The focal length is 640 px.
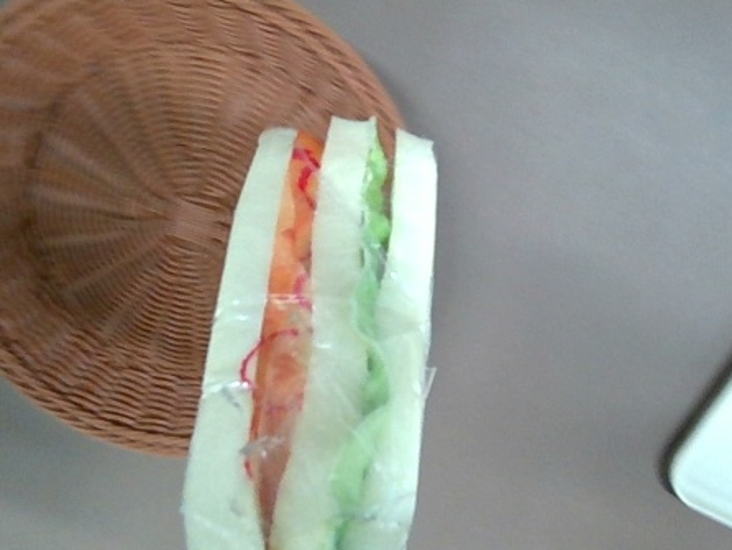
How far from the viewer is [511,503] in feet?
1.57

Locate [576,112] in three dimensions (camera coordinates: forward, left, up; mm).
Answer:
(401, -135, 104)

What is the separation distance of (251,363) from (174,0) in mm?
311

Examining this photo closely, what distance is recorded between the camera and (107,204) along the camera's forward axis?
416 mm

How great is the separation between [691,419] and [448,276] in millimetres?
213

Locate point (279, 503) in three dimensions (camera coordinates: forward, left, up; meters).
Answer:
(0.095, 0.013, -0.034)

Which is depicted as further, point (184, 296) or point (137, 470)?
point (137, 470)

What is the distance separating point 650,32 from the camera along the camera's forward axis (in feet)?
1.27

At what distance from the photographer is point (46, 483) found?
1.611 ft

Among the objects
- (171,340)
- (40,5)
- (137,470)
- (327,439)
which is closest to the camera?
(327,439)

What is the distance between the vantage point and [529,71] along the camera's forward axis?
0.40 meters

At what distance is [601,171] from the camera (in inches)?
16.15

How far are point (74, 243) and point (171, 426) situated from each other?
13.4cm

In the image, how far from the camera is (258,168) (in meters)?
0.12

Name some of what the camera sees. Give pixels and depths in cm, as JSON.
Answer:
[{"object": "round wicker basket", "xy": [86, 206], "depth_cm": 41.6}, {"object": "sandwich", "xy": [311, 403], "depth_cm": 9.9}]

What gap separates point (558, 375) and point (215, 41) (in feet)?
1.04

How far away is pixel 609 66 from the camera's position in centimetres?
39.2

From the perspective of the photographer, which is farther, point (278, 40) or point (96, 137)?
point (96, 137)
